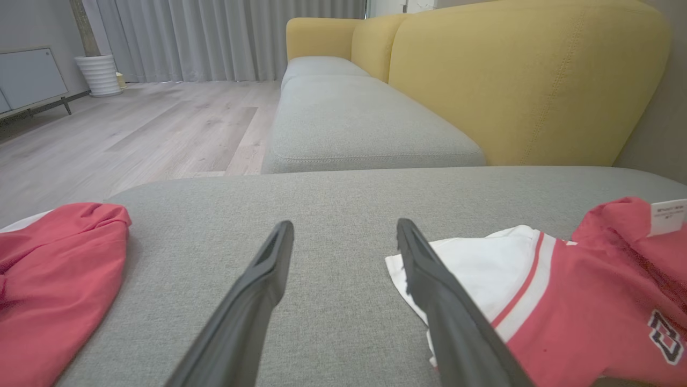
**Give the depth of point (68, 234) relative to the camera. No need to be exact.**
roughly 25 cm

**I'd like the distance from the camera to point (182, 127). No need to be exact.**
roughly 176 cm

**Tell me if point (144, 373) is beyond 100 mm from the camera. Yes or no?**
yes

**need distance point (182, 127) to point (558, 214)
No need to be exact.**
roughly 205 cm

